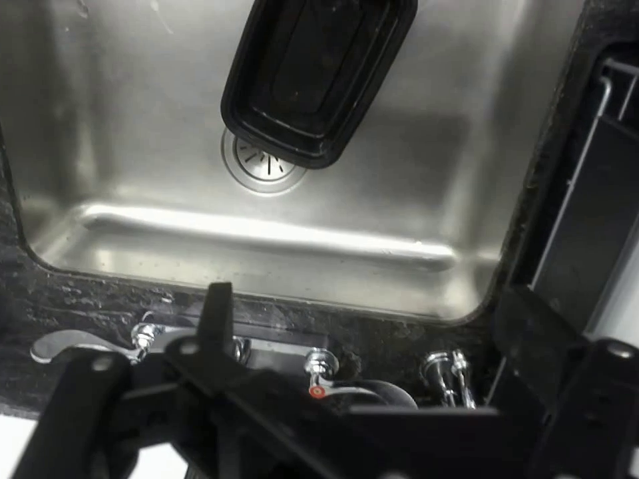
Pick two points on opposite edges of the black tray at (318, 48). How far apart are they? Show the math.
True size ≈ 16.3 cm
Edges: (244, 30), (376, 92)
Apparent size = √((376 - 244)² + (92 - 30)²) = 146 px
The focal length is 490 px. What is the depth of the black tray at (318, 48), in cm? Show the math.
Distance from the camera = focal length × true size / apparent size = 490 × 16.3 / 146 = 54.7 cm
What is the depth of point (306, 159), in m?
0.582
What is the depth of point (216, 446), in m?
0.103
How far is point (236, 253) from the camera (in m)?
0.656
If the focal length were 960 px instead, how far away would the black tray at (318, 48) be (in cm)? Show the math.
Distance from the camera = focal length × true size / apparent size = 960 × 16.3 / 146 = 107.2 cm
